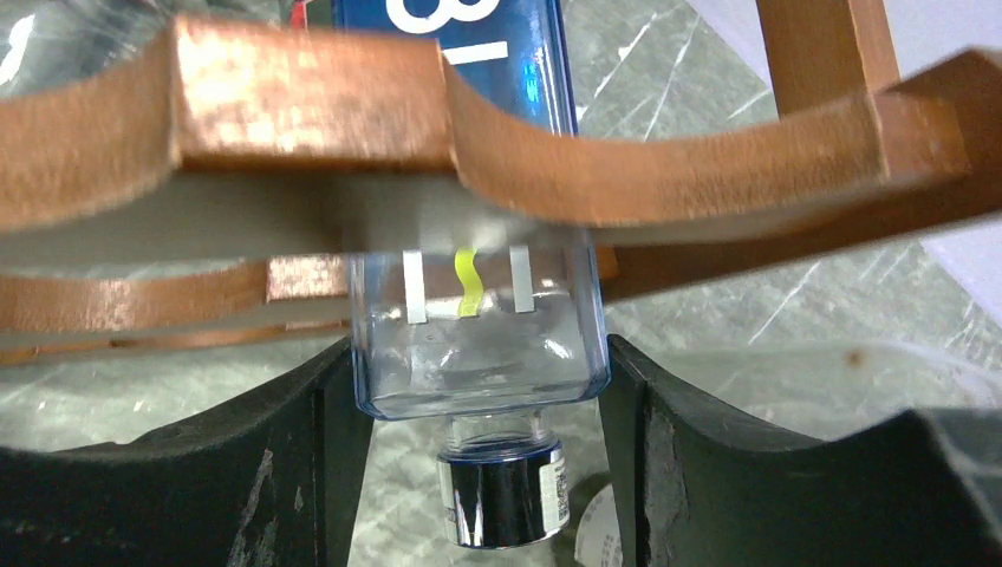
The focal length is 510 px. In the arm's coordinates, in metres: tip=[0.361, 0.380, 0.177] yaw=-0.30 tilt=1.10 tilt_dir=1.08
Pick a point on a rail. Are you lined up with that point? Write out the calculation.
Rail: at (307, 118)
Spot straight below the gripper: (490, 345)
Error right in the image ≈ -0.048 m
Error up in the image ≈ 0.014 m
Image right, in the arm's axes = (cos(yaw), sin(yaw)) = (cos(-0.30), sin(-0.30)) = (0.955, -0.296)
Image up, in the arm's axes = (-sin(yaw), cos(yaw)) = (0.296, 0.955)
Move = error right × image right + error up × image up = -0.048 × (0.955, -0.296) + 0.014 × (0.296, 0.955) = (-0.042, 0.028) m
New position = tip + move = (0.361, 0.380) + (-0.042, 0.028) = (0.319, 0.408) m
Length of the move = √((-0.042)² + 0.028²) = 0.050 m
Lined up (within 0.02 m)? 0.050 ≥ 0.02, so no
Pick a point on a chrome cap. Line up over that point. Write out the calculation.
Chrome cap: at (501, 497)
Spot straight below the gripper: (490, 345)
Error right in the image ≈ -0.008 m, ignoring height (the point only appears right of the landing spot because of the viewpoint)
Error up in the image ≈ -0.035 m
Image right, in the arm's axes = (cos(yaw), sin(yaw)) = (cos(-0.30), sin(-0.30)) = (0.955, -0.296)
Image up, in the arm's axes = (-sin(yaw), cos(yaw)) = (0.296, 0.955)
Move = error right × image right + error up × image up = -0.008 × (0.955, -0.296) + (-0.035) × (0.296, 0.955) = (-0.018, -0.031) m
New position = tip + move = (0.361, 0.380) + (-0.018, -0.031) = (0.343, 0.349) m
Length of the move = √((-0.018)² + (-0.031)²) = 0.036 m
Lined up to begin with (within 0.02 m)? 0.036 ≥ 0.02, so no
